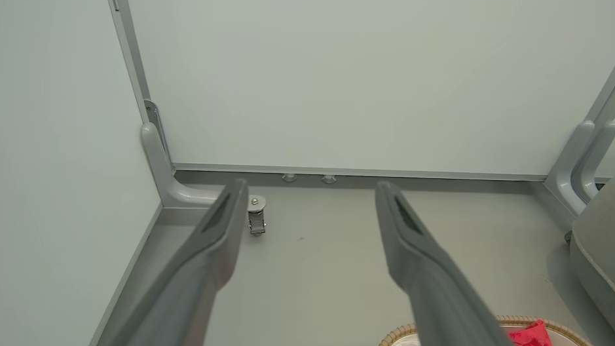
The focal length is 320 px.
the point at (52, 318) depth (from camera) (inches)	11.9
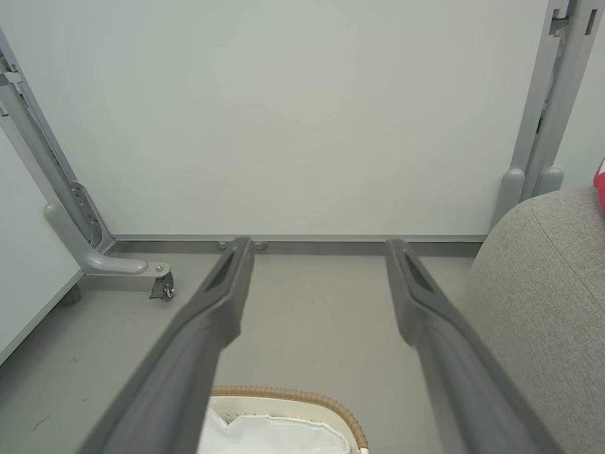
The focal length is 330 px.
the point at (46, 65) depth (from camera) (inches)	22.8
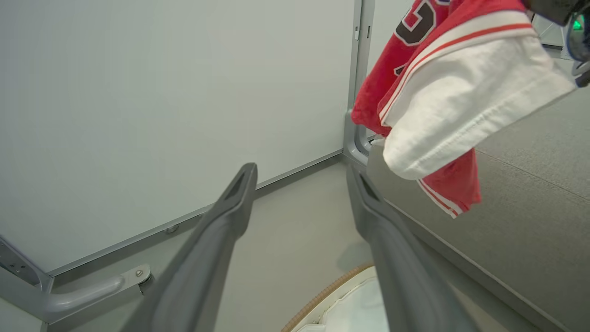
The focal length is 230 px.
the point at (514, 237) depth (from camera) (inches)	13.7
